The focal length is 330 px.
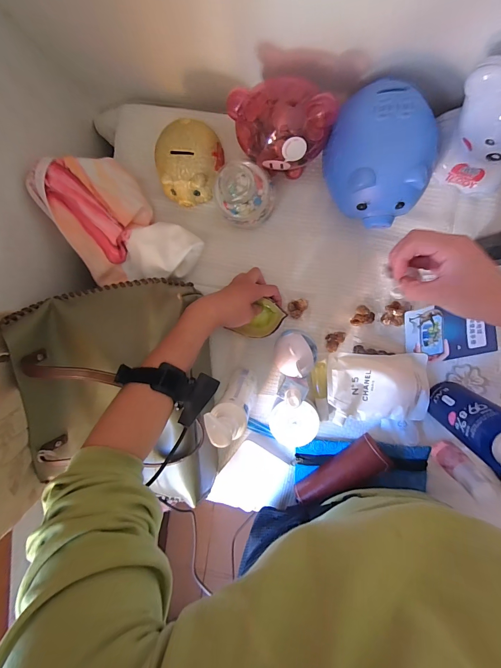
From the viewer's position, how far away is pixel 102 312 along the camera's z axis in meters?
0.484

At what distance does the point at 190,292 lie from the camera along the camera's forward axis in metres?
0.491

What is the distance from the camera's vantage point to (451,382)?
0.517 meters

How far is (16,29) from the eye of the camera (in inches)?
16.36

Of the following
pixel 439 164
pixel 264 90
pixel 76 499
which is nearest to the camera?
pixel 76 499

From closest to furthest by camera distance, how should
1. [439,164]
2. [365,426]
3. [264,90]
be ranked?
[264,90] → [439,164] → [365,426]

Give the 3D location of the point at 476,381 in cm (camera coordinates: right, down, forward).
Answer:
(35.3, 7.4, 51.2)

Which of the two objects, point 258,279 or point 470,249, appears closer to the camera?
point 470,249

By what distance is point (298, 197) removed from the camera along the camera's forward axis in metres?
0.505

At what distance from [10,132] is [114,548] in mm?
523

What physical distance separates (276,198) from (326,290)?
6.45 inches

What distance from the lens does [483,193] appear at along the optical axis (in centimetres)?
47.0

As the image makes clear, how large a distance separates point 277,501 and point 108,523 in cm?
35.7

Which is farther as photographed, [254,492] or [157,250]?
[254,492]

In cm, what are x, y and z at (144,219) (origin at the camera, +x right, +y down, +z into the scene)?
(-16.5, -17.9, 51.4)

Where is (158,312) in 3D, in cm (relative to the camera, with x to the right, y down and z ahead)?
(-13.1, -3.1, 46.6)

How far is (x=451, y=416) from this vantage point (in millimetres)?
440

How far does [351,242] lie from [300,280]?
9.8 cm

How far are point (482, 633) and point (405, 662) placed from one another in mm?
52

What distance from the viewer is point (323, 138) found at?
0.423m

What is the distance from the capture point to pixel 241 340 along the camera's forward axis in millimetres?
550

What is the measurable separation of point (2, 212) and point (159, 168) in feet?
0.732

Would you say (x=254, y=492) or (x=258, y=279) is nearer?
(x=258, y=279)
